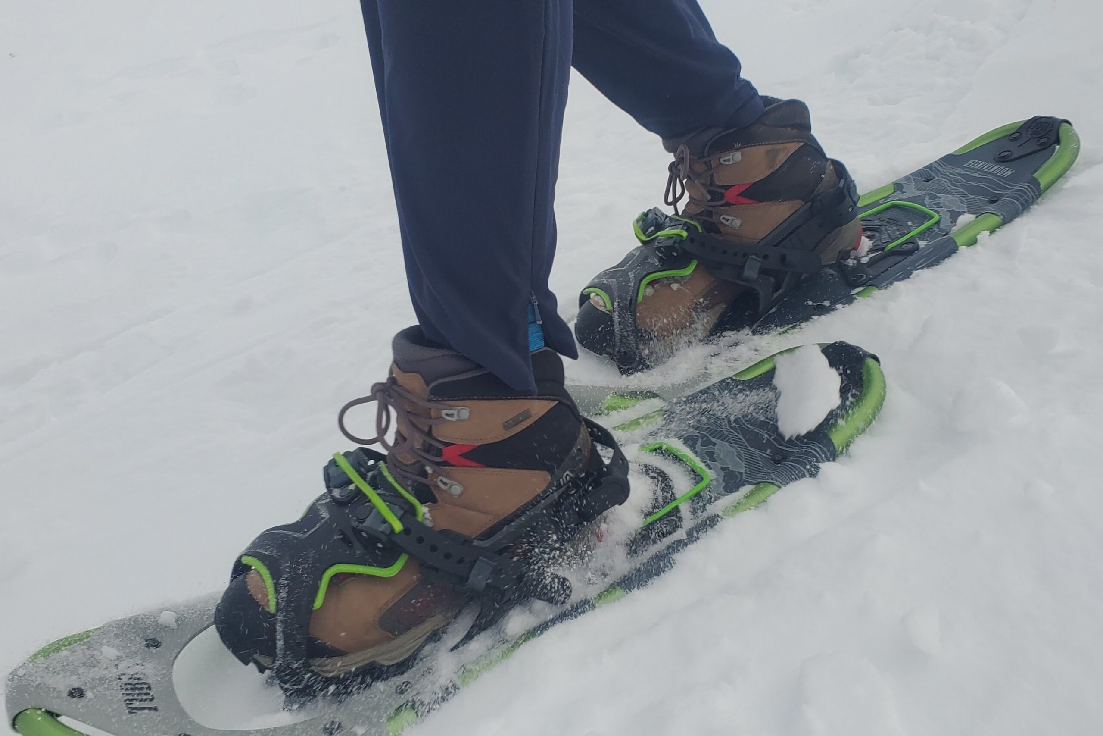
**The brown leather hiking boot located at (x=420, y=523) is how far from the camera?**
about 0.631 meters

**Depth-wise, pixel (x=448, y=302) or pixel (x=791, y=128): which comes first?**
pixel (x=448, y=302)

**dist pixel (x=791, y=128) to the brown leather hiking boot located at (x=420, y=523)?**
about 0.544 meters

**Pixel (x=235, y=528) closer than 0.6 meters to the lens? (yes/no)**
no

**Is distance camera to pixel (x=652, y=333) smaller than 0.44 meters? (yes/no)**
no

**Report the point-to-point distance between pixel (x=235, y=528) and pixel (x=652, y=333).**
about 0.431 meters

